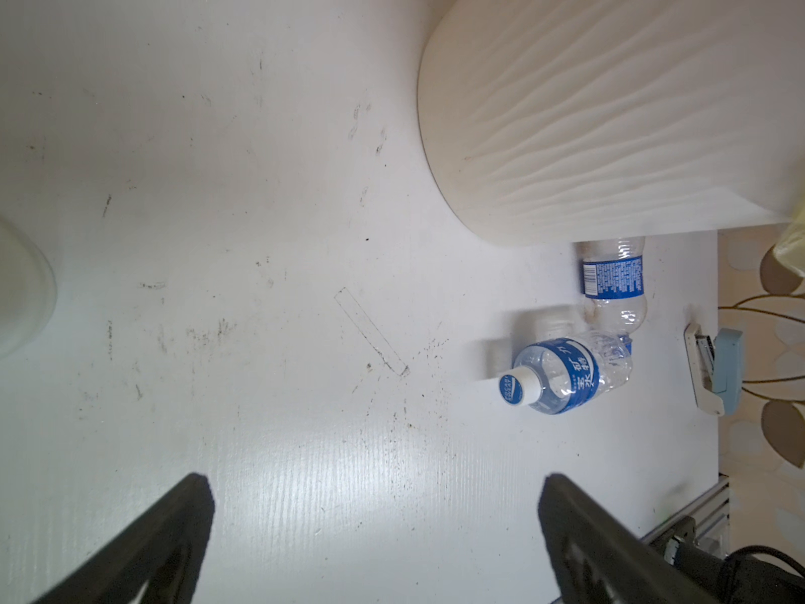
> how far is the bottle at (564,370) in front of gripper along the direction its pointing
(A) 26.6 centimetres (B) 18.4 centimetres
B
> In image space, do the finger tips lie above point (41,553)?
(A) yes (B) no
A
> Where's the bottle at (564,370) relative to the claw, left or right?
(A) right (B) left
A
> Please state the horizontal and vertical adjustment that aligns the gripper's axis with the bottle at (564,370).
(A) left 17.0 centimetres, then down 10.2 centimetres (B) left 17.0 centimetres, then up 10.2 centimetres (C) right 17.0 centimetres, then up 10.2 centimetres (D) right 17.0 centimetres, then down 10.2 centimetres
D
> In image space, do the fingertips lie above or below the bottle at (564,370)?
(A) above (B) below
B
